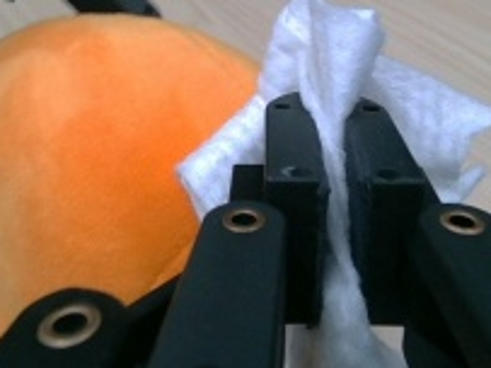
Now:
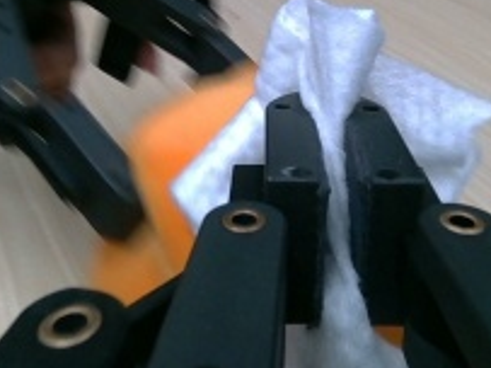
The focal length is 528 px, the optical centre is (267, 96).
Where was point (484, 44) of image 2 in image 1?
out of view
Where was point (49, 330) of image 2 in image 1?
on the gripper
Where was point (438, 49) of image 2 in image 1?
out of view
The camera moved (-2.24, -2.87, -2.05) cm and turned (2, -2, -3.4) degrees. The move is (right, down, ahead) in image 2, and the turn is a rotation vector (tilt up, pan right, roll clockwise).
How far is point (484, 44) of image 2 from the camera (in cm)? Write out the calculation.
Match in image 1: out of view, so can't triangulate
Depth ≈ 44.5 cm
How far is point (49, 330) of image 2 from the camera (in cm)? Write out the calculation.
Match in image 1: it moves with the camera, so can't triangulate
Depth ≈ 5.4 cm
